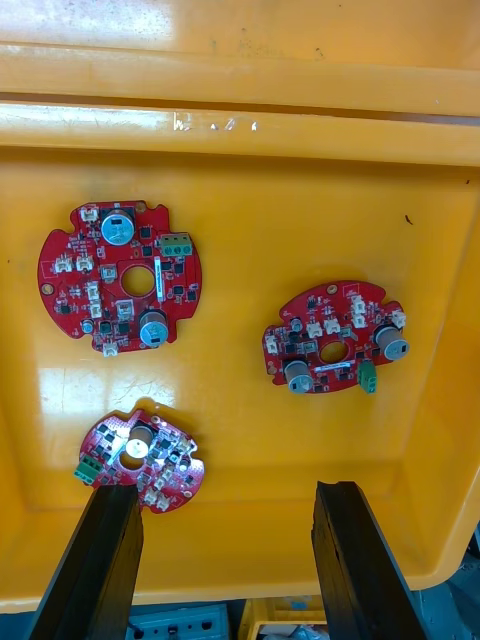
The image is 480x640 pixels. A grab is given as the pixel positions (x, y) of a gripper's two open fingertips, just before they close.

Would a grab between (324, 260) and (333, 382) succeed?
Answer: No

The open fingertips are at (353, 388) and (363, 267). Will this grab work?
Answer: Yes

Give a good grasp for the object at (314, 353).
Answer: [[351, 389], [358, 267]]

